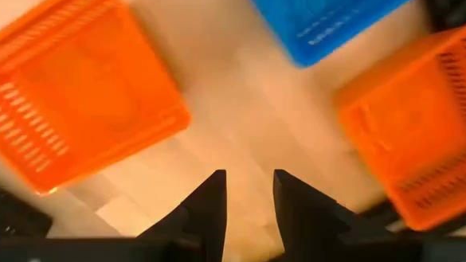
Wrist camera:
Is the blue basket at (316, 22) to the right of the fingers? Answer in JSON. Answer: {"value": true}
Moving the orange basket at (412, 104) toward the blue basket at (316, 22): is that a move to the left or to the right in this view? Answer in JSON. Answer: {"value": "left"}
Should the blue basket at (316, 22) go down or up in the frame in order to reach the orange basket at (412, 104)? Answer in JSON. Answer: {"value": "down"}
